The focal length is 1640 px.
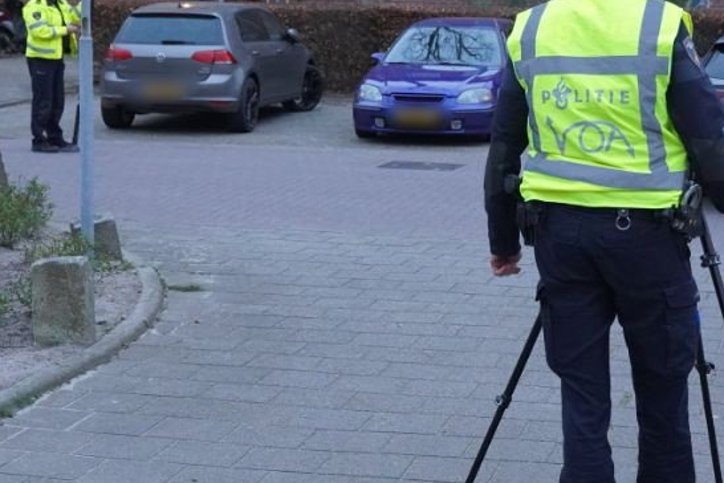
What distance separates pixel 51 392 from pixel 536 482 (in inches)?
90.1

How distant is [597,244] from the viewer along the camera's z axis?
4.46 metres

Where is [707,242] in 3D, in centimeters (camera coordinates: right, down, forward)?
(102, 0, 481)

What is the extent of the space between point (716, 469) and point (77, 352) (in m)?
3.31

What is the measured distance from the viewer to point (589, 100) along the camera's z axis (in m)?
4.49

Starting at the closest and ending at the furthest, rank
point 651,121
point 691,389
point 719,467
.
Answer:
point 651,121
point 719,467
point 691,389

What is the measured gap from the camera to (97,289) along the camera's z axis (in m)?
9.10

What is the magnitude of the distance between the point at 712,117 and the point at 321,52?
18.6 meters

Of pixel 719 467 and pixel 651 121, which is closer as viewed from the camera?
pixel 651 121

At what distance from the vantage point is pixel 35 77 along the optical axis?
1625 centimetres

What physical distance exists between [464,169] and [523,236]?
36.2 feet

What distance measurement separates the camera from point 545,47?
4.55 metres

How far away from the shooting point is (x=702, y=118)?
4473 mm

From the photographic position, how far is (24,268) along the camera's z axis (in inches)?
370

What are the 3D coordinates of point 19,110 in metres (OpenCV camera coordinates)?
(-4.33, -1.66, 20.84)

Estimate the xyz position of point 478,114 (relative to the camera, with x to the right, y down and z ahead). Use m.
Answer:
(1.25, -1.36, 17.61)

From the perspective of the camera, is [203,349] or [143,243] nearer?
[203,349]

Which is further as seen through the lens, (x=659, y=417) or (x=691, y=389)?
(x=691, y=389)

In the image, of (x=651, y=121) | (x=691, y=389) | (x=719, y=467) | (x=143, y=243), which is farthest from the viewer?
(x=143, y=243)

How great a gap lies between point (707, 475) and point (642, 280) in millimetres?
1692

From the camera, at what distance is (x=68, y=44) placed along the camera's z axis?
54.2ft

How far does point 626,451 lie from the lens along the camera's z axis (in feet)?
20.4

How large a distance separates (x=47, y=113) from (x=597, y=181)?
12.4 metres
